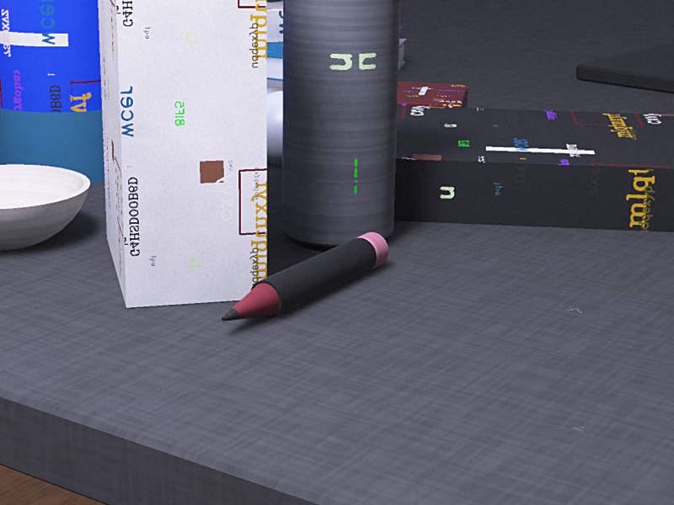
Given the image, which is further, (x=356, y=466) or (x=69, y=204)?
(x=69, y=204)

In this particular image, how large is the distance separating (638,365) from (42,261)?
267mm

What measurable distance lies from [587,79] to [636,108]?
10.8 centimetres

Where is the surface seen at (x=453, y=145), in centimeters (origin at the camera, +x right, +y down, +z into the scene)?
(6.0, -5.6, 69.0)

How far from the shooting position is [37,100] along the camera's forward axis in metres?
0.710

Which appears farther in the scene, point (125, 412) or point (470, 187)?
point (470, 187)

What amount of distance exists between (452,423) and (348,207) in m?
0.186

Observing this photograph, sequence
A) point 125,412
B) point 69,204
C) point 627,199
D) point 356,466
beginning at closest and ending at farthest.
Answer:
point 356,466 → point 125,412 → point 69,204 → point 627,199

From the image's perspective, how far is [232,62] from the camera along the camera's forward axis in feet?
1.701

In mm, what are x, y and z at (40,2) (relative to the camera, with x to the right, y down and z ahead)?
(-154, -130, 694)

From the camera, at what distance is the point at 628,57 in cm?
109.8

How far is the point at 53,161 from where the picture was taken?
72.0 cm

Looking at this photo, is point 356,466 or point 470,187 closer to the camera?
point 356,466

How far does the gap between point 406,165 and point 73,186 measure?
162 millimetres

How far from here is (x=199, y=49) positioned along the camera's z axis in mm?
514

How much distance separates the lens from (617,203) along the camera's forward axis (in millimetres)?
654

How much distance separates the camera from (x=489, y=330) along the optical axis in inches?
20.57

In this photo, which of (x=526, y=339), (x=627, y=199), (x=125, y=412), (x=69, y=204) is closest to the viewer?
(x=125, y=412)

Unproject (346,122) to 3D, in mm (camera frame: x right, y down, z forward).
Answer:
(4, -58, 594)

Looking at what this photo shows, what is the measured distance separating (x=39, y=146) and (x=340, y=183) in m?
0.201

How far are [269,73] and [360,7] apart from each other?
0.355 meters

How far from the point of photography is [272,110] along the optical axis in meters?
0.751

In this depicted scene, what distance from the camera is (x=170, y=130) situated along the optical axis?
521 millimetres
